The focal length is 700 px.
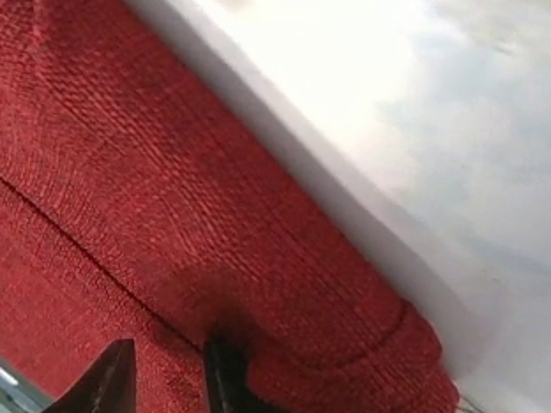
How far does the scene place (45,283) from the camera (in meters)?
0.16

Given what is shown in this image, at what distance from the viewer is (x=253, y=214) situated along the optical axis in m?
0.10

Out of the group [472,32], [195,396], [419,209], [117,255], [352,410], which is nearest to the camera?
[472,32]

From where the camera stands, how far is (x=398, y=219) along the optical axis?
9.4 centimetres

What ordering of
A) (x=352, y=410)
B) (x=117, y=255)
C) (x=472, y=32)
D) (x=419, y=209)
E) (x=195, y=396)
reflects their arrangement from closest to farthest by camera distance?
(x=472, y=32) < (x=419, y=209) < (x=352, y=410) < (x=117, y=255) < (x=195, y=396)

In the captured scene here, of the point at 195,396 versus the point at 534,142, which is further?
the point at 195,396

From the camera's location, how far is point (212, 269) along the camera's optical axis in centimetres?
10.9

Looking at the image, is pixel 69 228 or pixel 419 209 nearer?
pixel 419 209

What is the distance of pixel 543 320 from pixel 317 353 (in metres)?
0.03

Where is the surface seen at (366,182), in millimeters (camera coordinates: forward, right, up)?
(93, 12, 3)

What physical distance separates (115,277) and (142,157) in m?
0.05

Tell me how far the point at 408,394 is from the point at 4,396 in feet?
1.10

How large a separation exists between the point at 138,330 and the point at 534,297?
89 mm

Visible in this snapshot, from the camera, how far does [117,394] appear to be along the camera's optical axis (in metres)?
0.12

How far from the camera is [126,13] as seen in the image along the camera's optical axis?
0.315 ft

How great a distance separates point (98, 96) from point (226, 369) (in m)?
0.05

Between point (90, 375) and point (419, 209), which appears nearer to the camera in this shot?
point (419, 209)

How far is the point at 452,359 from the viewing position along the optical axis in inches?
4.31

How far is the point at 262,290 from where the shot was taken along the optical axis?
105 mm

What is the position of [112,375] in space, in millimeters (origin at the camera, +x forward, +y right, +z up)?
(120, -29, -30)

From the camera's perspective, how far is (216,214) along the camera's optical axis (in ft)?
0.33

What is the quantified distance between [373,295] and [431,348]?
0.01m

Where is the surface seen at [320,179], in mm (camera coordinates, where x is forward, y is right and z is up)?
(97, 6, 4)
